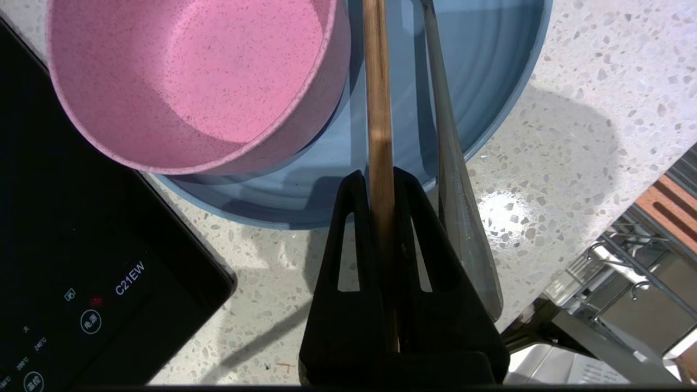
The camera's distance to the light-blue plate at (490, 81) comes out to 5.7 in.
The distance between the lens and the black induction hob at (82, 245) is 7.4 in.
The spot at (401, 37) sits 6.4 in from the camera.
